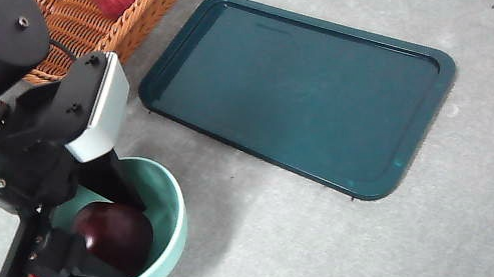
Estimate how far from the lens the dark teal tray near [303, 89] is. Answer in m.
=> Around 0.431 metres.
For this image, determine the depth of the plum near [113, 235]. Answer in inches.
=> That's 12.8 inches.
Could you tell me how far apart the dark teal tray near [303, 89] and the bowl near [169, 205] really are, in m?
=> About 0.176 metres.
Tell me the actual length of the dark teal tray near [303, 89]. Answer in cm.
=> Estimated 27.5 centimetres.
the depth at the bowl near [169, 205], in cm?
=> 36.9 centimetres.
